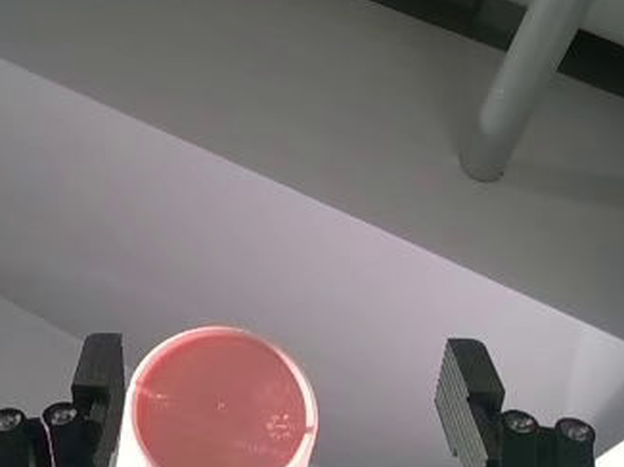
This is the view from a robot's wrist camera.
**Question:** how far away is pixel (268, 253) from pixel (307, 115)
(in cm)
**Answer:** 15.7 centimeters

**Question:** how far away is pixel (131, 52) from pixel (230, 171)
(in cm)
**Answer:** 20.7 centimeters

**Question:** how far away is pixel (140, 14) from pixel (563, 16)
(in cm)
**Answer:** 48.6 centimeters

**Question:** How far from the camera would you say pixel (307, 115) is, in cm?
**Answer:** 83.7 centimeters

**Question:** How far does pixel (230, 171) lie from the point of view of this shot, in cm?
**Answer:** 77.6 centimeters

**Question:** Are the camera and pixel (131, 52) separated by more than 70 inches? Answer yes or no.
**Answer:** no

